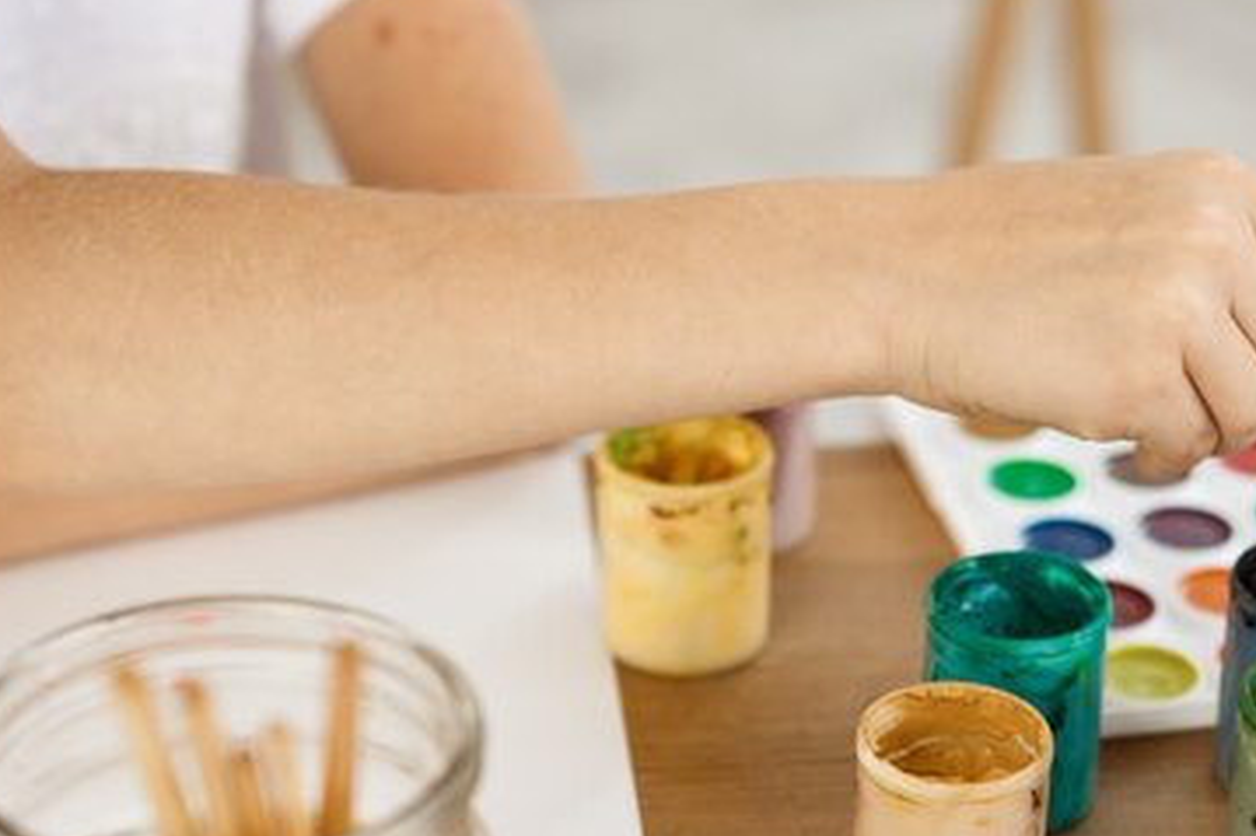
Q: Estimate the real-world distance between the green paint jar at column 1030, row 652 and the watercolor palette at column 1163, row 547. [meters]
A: approximately 0.130 m
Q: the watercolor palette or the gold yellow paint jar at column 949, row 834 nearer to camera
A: the gold yellow paint jar
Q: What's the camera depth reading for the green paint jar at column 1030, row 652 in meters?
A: approximately 0.741 m
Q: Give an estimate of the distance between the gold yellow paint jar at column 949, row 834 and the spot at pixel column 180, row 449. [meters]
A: approximately 0.170 m
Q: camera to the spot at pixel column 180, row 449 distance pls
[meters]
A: approximately 0.746 m
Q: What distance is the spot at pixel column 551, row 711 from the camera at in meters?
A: approximately 0.796 m
